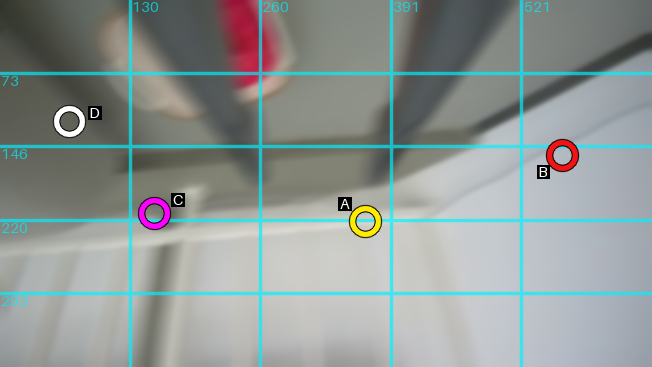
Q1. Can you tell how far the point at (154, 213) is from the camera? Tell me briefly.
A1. The point at (154, 213) sits 1.043m from the camera.

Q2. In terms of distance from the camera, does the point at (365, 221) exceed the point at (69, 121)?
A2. yep

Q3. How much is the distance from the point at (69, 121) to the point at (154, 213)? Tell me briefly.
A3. The segment joining the point at (69, 121) and the point at (154, 213) has a length of 0.635m.

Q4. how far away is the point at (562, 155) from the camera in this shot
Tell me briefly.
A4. From where the picture was taken, the point at (562, 155) is about 0.681m away.

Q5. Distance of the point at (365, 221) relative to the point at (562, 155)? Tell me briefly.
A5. The real-world distance between the point at (562, 155) and the point at (365, 221) is approximately 0.605m.

